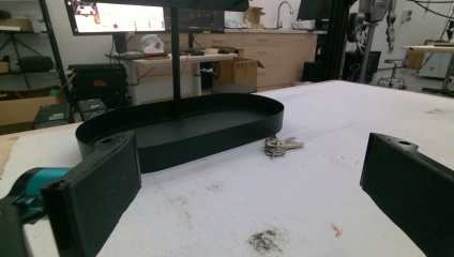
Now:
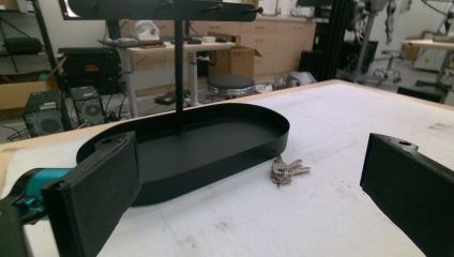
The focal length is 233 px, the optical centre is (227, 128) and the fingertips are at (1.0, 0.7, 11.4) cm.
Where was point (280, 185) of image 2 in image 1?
[273, 156]
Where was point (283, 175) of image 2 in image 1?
[275, 147]
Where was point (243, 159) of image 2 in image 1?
[237, 136]
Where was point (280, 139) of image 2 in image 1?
[273, 120]
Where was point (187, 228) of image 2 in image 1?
[179, 190]
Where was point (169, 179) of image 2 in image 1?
[163, 147]
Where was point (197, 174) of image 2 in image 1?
[191, 144]
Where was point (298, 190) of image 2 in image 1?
[291, 160]
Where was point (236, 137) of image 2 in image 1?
[231, 122]
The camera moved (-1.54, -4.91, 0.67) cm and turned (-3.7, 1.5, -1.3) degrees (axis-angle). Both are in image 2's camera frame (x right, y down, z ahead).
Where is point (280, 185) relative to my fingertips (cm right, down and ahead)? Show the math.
Same point in image 1: (273, 156)
Lens distortion: small
With the camera's turn undone = (273, 156) rotated by (3.7, -1.5, 1.3) degrees = (266, 142)
Disparity in y = 142 - 185 = -43 px
Pixels from centre = 142 - 128 = 14 px
Depth = (focal length · move down - pixels from centre · move ahead) / disparity = (233 · (-4.91) - 14 · 0.67) / (-43) = (-1144.03 - 9.38) / (-43) = -1153.41 / (-43) = 26.8 cm
Right of the camera = (x - centre x) · depth / focal length = (280 - 227) · 26.8 / 233 = 6.1 cm
Down from the camera = (y - centre y) · depth / focal length = (185 - 128) · 26.8 / 233 = 6.6 cm
From the fingertips = (right, down, depth) - fingertips = (6.1, 6.6, 26.8) - (1.0, 0.7, 11.4) = (5.1, 5.9, 15.4) cm
Between the fingers? no
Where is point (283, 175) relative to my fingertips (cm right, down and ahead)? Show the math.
Same point in image 1: (275, 147)
Lens distortion: small
With the camera's turn undone = (275, 147) rotated by (3.7, -1.5, 1.3) degrees = (268, 133)
Disparity in y = 133 - 175 = -42 px
Pixels from centre = 133 - 128 = 5 px
Depth = (focal length · move down - pixels from centre · move ahead) / disparity = (233 · (-4.91) - 5 · 0.67) / (-42) = (-1144.03 - 3.35) / (-42) = -1147.38 / (-42) = 27.3 cm
Right of the camera = (x - centre x) · depth / focal length = (283 - 227) · 27.3 / 233 = 6.6 cm
Down from the camera = (y - centre y) · depth / focal length = (175 - 128) · 27.3 / 233 = 5.5 cm
From the fingertips = (right, down, depth) - fingertips = (6.6, 5.5, 27.3) - (1.0, 0.7, 11.4) = (5.6, 4.8, 15.9) cm
Between the fingers? no
